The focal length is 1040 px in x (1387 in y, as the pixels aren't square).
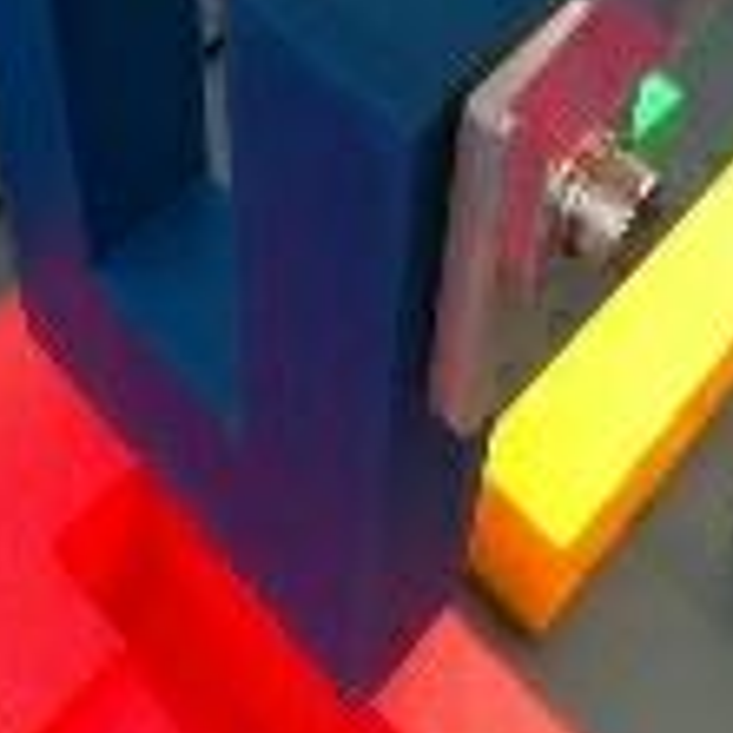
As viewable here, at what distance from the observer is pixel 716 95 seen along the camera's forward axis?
0.482 metres

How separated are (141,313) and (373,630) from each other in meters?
0.061

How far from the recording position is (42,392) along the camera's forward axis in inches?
11.53

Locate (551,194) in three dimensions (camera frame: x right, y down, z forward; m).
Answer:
(0.020, -0.014, 0.118)

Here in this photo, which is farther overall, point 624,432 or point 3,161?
point 624,432

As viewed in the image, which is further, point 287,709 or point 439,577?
point 287,709

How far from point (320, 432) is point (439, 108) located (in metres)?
0.049

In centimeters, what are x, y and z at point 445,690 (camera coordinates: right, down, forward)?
(2.0, 6.0, 25.4)

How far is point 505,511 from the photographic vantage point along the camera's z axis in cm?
31.2

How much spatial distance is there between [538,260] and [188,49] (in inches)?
3.53

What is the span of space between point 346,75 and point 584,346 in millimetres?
235

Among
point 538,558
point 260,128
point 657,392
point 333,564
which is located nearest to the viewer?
point 260,128

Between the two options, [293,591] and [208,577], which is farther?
[208,577]

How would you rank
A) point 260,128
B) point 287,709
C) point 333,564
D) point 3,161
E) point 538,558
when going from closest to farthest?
point 260,128 < point 333,564 < point 3,161 < point 287,709 < point 538,558

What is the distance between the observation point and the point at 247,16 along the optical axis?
0.127 meters

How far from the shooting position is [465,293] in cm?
12.9

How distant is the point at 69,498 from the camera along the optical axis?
0.901ft

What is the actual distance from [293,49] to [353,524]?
0.058 metres

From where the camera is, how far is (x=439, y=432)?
156 millimetres

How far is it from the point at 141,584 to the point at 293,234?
192 millimetres

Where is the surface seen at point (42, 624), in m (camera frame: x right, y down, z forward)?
(-0.082, 0.049, 0.254)

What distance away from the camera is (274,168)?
0.136m

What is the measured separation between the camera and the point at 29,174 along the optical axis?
0.632 ft
